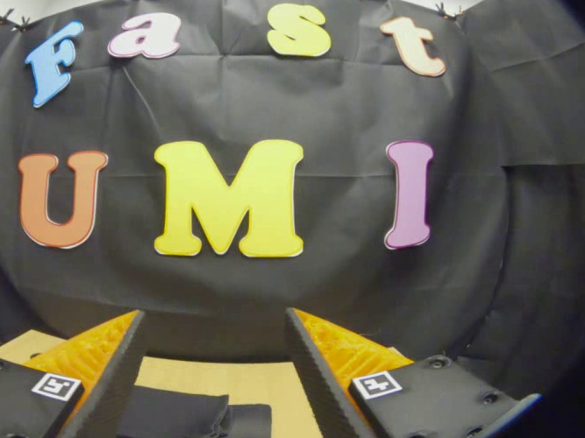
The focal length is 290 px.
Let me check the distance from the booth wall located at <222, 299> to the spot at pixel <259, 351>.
Around 22.9 cm, point to point.
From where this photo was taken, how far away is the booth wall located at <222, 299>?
67.8 cm from the camera.
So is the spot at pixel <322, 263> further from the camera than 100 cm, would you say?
no
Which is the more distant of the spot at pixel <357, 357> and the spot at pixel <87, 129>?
The farther one is the spot at pixel <87, 129>.
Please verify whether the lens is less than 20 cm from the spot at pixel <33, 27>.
no
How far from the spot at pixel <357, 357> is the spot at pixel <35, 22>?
Estimated: 140.2 cm.
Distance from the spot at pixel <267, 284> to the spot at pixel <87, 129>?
Just about 69.7 cm.
